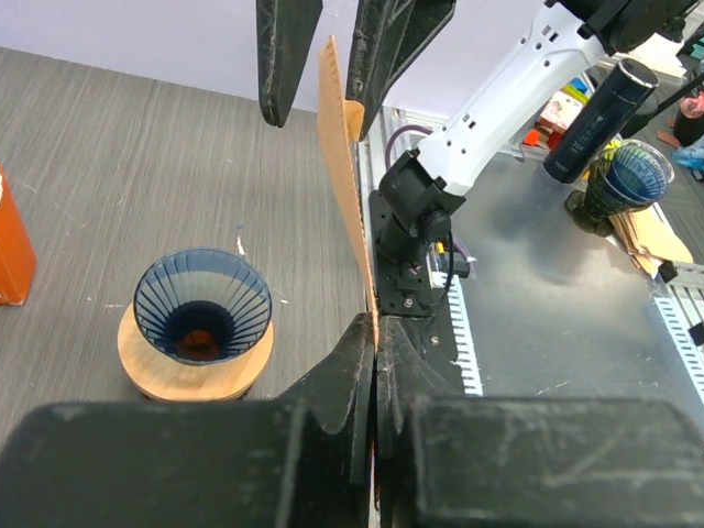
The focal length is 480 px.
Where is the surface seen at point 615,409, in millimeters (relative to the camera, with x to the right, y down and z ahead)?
(19, 11, 33)

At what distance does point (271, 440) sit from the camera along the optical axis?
3.3cm

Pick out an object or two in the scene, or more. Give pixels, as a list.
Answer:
- filter (344,165)

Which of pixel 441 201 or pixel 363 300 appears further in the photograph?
pixel 363 300

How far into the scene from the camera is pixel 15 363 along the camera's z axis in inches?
17.25

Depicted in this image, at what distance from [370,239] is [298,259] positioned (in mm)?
104

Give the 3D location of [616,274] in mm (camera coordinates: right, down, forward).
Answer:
(416, 16, 719)

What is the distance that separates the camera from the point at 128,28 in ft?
2.20

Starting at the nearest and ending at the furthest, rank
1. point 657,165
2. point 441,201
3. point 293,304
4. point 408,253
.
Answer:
point 441,201
point 293,304
point 408,253
point 657,165

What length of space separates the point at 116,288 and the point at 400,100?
539mm

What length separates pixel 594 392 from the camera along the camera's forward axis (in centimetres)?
57.7

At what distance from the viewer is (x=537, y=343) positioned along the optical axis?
0.60 m

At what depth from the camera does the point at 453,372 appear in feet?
1.78

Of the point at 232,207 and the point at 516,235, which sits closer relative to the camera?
the point at 232,207

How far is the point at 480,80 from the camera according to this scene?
775mm

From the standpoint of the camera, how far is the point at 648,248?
2.400 ft

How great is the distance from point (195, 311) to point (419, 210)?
0.25m

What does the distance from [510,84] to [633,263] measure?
46.4cm
